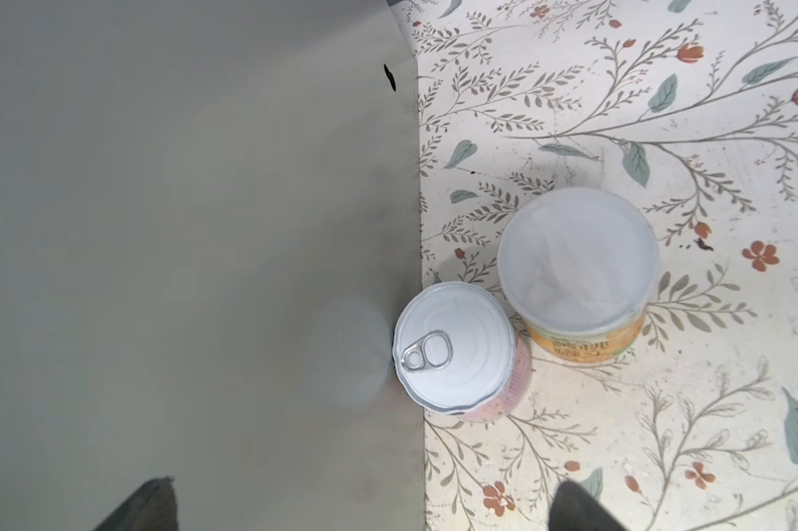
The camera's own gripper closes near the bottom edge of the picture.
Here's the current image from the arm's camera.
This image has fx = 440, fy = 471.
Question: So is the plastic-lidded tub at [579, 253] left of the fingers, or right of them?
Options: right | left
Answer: right

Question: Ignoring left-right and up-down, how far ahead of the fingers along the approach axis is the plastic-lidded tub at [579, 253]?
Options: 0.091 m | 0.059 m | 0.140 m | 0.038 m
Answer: 0.140 m

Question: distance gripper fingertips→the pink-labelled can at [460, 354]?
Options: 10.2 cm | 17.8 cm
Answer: 17.8 cm

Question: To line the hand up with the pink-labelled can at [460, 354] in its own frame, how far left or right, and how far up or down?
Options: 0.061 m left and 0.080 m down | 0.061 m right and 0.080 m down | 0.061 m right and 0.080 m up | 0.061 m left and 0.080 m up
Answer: 0.061 m right and 0.080 m down

